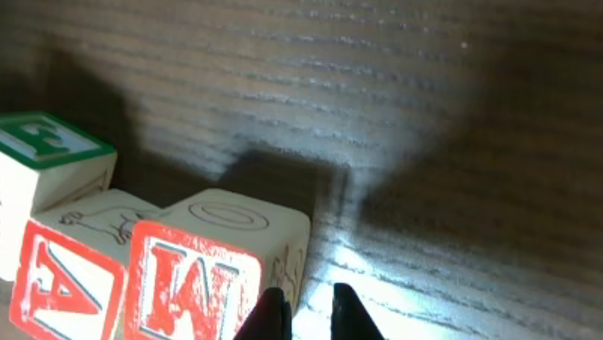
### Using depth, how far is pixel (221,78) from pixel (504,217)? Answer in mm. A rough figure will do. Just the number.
73

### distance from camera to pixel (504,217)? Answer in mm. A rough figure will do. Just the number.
106

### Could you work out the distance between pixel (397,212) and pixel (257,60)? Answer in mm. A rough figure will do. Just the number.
49

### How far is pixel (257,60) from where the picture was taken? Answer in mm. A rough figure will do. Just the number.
118

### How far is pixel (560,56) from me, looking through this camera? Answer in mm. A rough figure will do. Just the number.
96

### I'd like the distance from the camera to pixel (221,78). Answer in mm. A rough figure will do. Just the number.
122

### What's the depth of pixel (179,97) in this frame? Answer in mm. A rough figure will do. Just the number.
126

